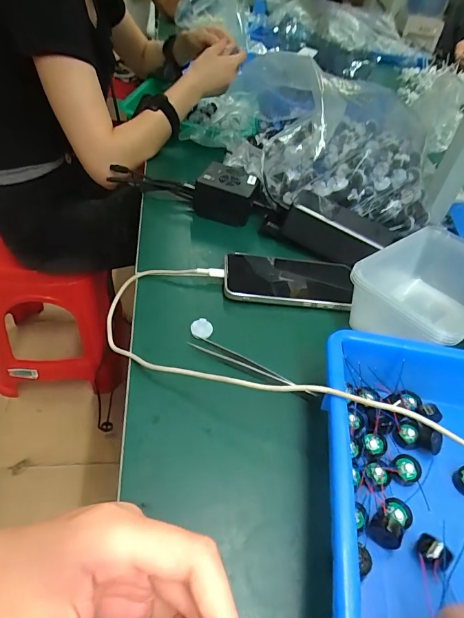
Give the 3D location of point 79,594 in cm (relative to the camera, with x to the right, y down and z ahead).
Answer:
(-5.7, 10.6, 14.6)

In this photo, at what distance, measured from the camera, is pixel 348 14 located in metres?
1.704

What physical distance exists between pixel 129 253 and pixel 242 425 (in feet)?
1.701

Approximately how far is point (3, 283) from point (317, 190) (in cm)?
73.5

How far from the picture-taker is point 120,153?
0.605m

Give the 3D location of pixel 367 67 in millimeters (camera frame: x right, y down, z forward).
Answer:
(462, -827, 1346)

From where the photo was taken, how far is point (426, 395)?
34.9 centimetres

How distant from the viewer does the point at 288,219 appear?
1.666ft

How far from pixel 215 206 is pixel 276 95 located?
0.298 meters

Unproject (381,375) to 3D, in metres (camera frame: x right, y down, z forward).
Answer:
(0.129, 0.057, 0.340)

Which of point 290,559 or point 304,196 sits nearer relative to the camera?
point 290,559

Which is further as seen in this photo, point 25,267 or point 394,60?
point 394,60

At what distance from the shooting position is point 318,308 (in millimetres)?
439

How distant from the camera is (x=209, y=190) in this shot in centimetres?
53.0

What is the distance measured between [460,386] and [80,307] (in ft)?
2.689

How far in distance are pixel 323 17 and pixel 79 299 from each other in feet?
5.144

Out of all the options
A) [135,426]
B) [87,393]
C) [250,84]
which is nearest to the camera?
[135,426]

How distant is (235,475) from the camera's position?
29.9 centimetres

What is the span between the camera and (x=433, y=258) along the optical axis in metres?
0.491

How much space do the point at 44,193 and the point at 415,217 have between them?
2.054 feet

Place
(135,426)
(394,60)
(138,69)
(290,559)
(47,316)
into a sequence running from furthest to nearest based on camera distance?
(394,60), (47,316), (138,69), (135,426), (290,559)

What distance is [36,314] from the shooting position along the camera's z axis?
1.346 m

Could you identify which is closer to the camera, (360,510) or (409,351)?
(360,510)
